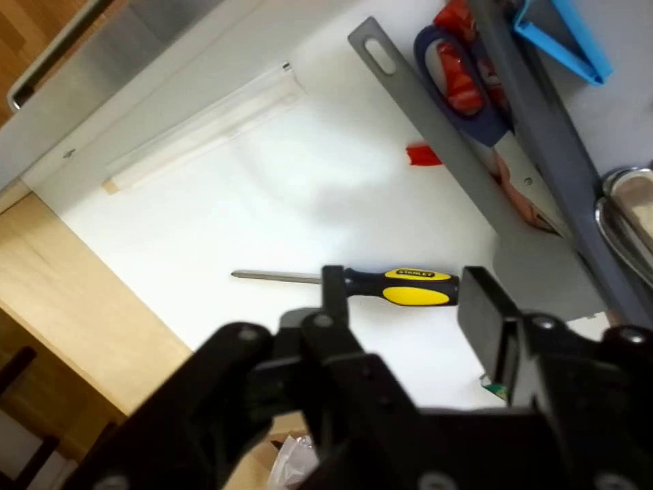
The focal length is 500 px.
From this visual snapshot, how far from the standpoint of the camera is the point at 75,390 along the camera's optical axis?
2.048 meters

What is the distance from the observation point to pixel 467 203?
0.284 meters

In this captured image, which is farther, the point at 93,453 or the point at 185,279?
the point at 185,279

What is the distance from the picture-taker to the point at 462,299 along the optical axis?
0.544 feet

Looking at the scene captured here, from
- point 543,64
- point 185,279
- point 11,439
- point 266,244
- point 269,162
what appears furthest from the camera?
point 11,439

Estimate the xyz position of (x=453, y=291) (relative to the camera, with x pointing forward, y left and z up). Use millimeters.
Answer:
(299, -75, -28)

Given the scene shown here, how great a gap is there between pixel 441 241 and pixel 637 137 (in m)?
0.112

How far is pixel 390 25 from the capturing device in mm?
233

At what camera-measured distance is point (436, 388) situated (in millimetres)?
386

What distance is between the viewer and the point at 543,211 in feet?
0.816

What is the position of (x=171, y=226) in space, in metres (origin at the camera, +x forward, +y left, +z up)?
(0.345, 0.108, 0.013)

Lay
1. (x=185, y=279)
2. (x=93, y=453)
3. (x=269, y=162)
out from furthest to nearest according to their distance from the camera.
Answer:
1. (x=185, y=279)
2. (x=269, y=162)
3. (x=93, y=453)

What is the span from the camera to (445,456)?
0.075 meters

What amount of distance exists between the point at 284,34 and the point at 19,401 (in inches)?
99.56

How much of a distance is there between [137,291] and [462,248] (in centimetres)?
25.5

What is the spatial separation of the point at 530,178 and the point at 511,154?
15 mm

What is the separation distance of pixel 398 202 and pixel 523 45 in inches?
4.21

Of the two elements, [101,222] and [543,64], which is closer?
[543,64]

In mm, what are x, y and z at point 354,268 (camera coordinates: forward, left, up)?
(332, -18, -16)

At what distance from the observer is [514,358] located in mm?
125

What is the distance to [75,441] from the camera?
2.308 meters

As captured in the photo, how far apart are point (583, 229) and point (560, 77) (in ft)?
0.227

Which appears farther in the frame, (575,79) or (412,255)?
(412,255)
